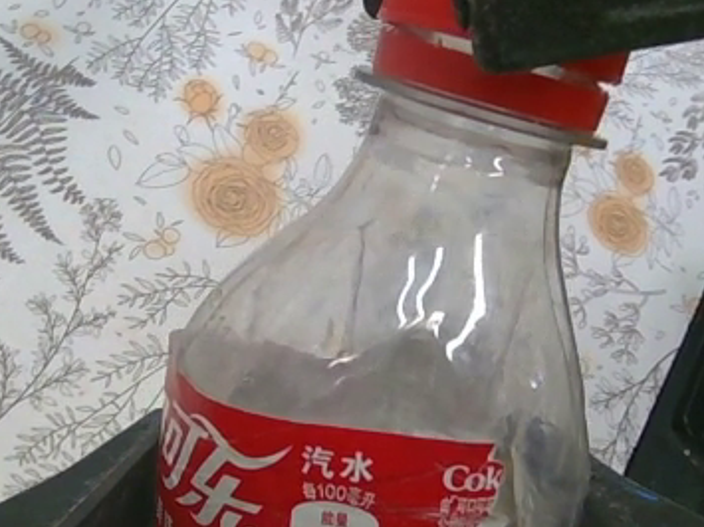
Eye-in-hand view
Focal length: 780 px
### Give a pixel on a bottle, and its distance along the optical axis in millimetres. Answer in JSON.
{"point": [373, 448], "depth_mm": 84}

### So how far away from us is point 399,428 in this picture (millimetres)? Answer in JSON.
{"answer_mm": 84}

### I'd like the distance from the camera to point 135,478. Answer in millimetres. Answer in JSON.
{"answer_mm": 113}

